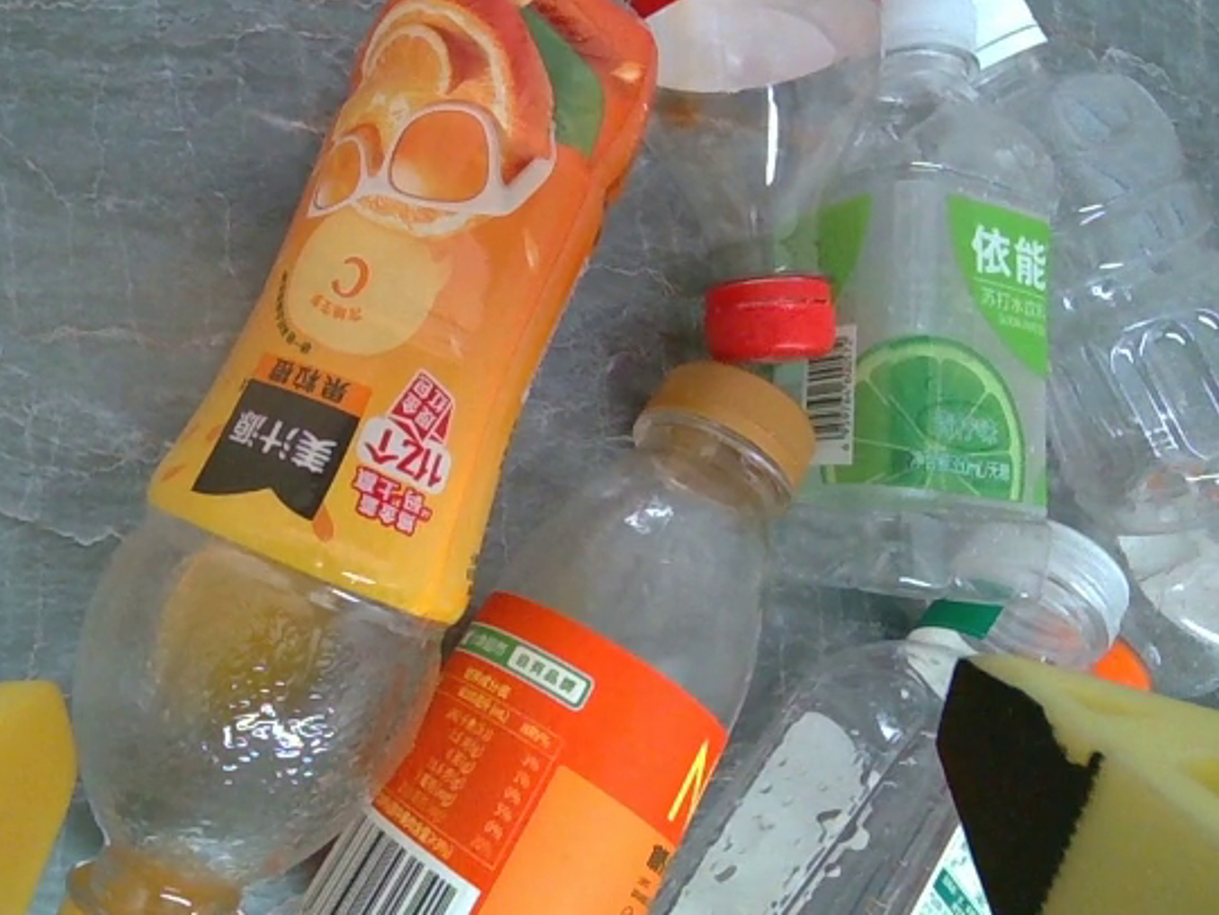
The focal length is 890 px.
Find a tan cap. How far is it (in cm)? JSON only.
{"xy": [724, 395], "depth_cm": 20.0}
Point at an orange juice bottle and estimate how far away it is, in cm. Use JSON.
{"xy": [264, 627], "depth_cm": 13.7}
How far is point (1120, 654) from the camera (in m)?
0.25
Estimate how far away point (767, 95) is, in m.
0.21
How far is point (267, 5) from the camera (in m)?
0.21
